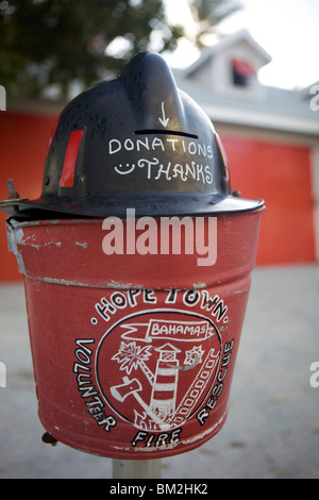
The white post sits 68 cm from the camera.
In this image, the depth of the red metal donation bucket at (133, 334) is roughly 56 cm.
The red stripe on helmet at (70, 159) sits 60 cm from the camera.
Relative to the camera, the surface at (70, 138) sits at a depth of 61 cm.
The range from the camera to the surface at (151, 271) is 56 cm.
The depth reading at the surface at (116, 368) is 57 cm.
